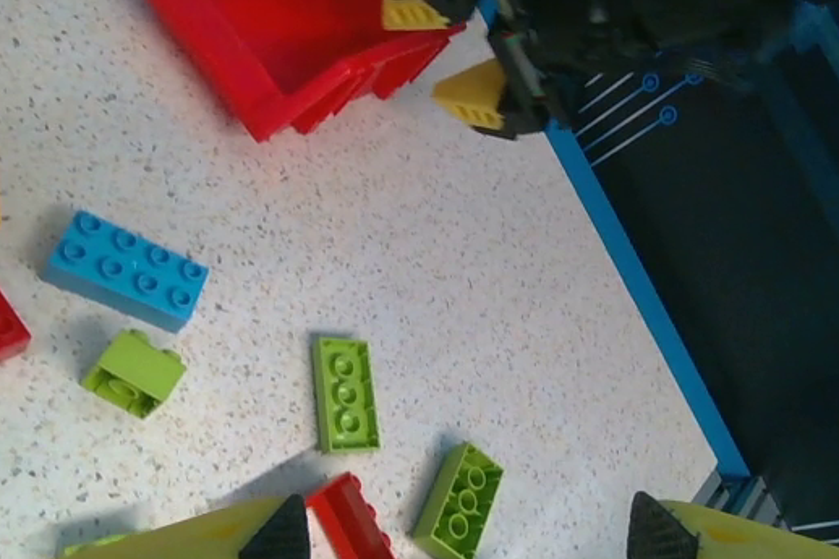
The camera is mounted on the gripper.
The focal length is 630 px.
Suppose someone mistakenly exchanged the positions of the blue brick at pixel [99, 261] and the narrow green brick at pixel [452, 524]. Would the blue brick at pixel [99, 261] end up on the left or right of the narrow green brick at pixel [452, 524] from this camera's view?
right
If you average the pixel positions of the narrow green brick at pixel [452, 524] and the blue brick at pixel [99, 261], is the result to the left or right of the blue brick at pixel [99, 261]?
right
If pixel rows were numbered from the bottom of the photo upward, which of the small green brick at pixel [135, 375] or the narrow green brick at pixel [452, 524] would sit on a higher-numbered row?
the small green brick
From the camera's view, which side of the gripper is the small green brick at pixel [135, 375] not on, right or left?
right
Which side, left or right, should the arm veer to deliberately nudge the small green brick at pixel [135, 375]?
left
